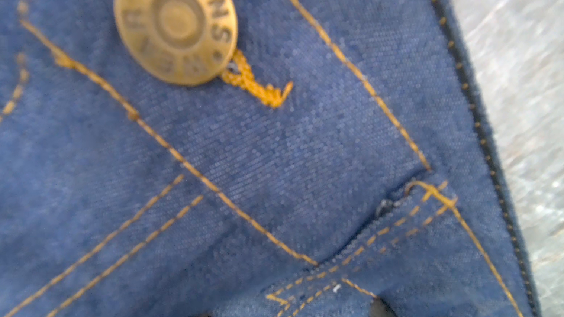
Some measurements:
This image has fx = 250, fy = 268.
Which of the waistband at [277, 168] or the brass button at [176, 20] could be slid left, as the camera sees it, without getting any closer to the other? the brass button
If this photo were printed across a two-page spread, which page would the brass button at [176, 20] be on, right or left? left
